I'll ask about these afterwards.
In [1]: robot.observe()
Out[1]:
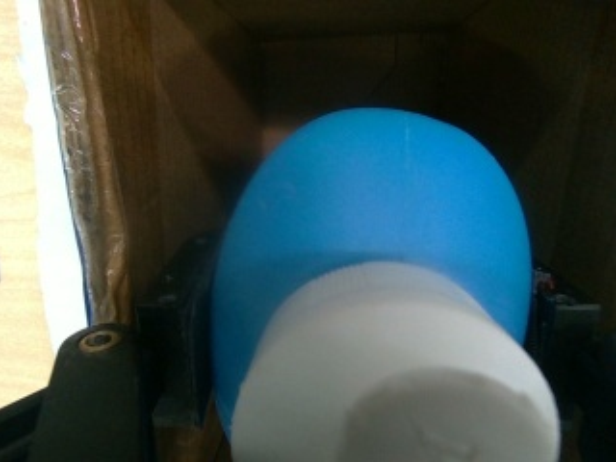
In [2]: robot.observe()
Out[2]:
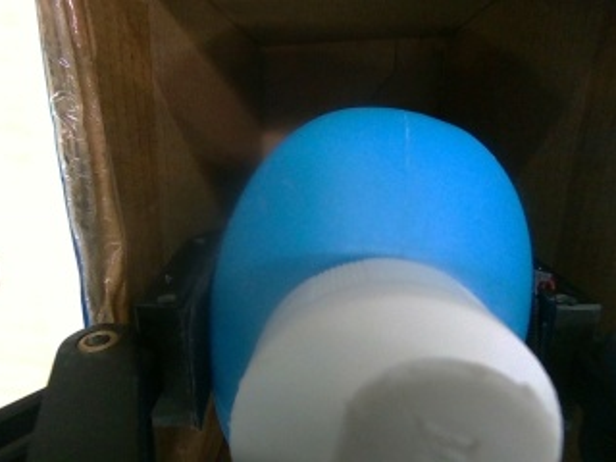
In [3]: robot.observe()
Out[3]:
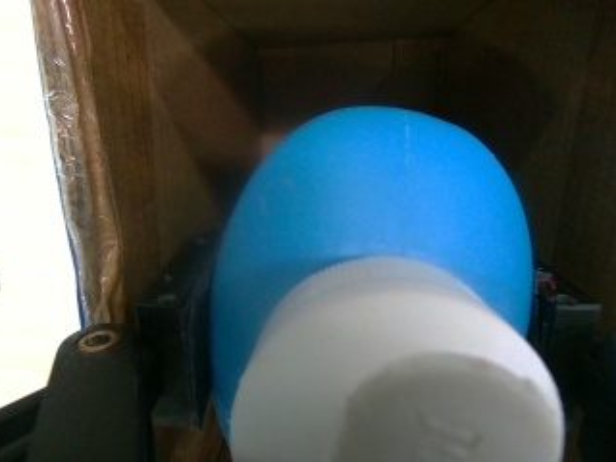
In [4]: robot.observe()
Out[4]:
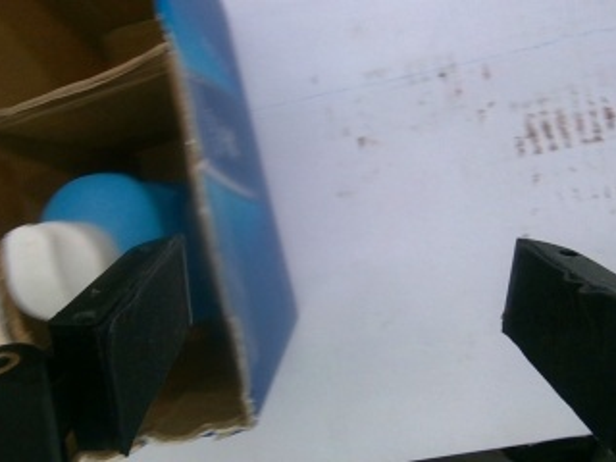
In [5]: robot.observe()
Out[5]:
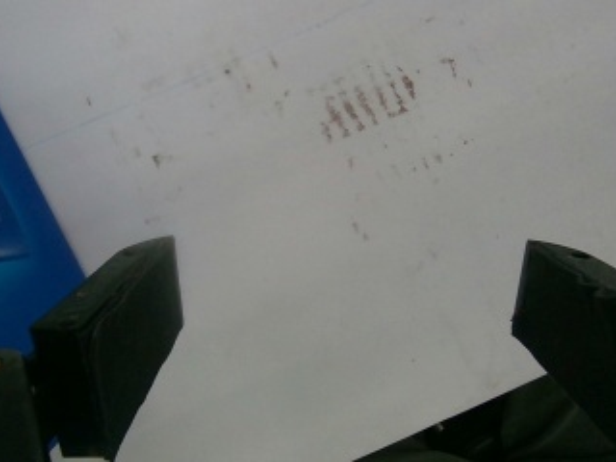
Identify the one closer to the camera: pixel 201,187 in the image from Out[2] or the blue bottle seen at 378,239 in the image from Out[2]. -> The blue bottle seen at 378,239 in the image from Out[2]
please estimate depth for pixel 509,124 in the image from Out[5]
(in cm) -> 30.0 cm
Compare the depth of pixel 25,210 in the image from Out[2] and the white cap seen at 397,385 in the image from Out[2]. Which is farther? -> Pixel 25,210 in the image from Out[2]
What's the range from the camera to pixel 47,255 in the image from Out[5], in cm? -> 24.8 cm
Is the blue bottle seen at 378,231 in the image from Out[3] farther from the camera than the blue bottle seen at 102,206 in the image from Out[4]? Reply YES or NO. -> NO
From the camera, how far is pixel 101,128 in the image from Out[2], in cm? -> 5.9 cm
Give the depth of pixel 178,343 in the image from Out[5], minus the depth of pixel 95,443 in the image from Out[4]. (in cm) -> 22.4 cm
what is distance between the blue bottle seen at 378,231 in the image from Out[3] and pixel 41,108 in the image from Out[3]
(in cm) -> 25.4 cm
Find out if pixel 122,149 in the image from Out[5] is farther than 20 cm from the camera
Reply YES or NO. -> YES
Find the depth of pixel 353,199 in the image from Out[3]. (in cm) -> 7.0 cm
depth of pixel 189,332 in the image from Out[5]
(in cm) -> 29.3 cm
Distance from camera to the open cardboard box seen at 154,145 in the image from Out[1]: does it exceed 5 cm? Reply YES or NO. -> YES
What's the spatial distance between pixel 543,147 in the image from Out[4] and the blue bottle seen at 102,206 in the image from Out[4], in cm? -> 29.9 cm
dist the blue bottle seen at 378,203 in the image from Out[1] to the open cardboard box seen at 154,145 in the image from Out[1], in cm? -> 4.1 cm
